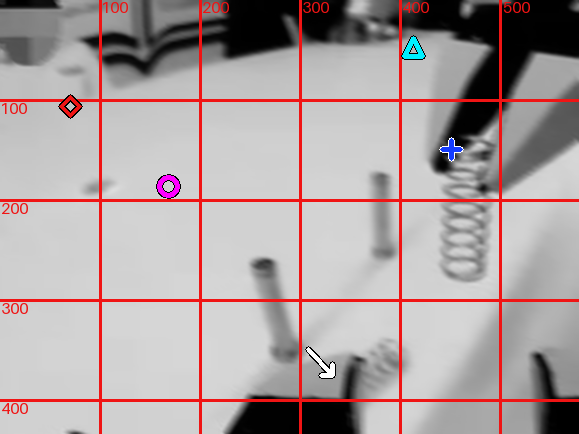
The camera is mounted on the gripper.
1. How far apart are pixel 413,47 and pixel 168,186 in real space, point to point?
0.964 m
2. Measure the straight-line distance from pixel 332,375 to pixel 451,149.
0.080 m
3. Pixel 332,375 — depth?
0.100 m
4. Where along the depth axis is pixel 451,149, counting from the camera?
0.130 m
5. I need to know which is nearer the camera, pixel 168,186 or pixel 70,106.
pixel 168,186
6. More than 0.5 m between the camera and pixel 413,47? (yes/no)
yes
